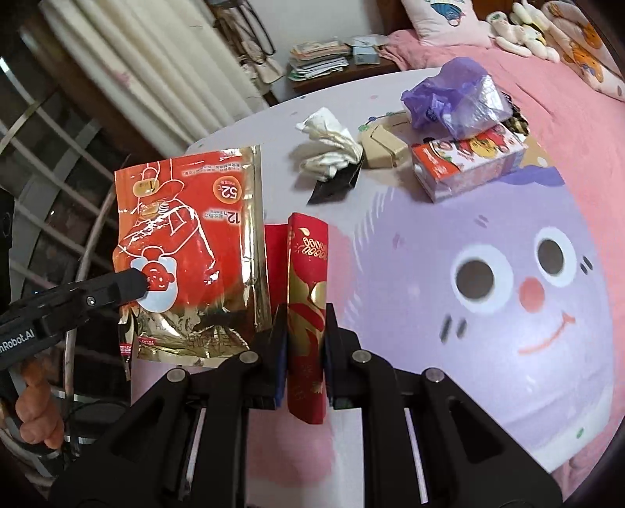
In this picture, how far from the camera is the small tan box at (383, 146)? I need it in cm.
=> 25.8cm
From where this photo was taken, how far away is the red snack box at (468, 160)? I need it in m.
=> 0.187m
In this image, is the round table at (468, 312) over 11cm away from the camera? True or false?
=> True
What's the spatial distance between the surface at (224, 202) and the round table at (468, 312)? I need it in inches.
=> 8.5in
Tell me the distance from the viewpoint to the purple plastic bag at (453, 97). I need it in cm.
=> 18.4cm
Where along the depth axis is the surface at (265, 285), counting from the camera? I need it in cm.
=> 15.8cm
